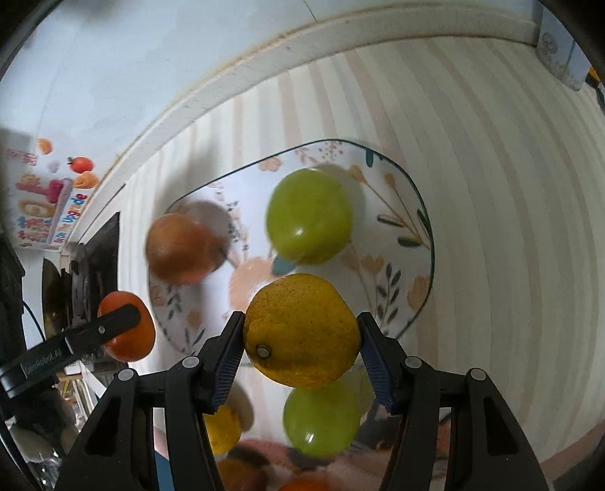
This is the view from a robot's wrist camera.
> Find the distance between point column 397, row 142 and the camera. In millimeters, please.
approximately 159 mm
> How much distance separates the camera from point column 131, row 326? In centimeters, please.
approximately 14.3 cm
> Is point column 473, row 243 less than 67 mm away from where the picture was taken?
no
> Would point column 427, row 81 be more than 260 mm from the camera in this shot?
no
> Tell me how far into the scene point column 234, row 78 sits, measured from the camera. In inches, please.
approximately 8.3 in
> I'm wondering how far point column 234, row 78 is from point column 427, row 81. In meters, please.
approximately 0.214 m
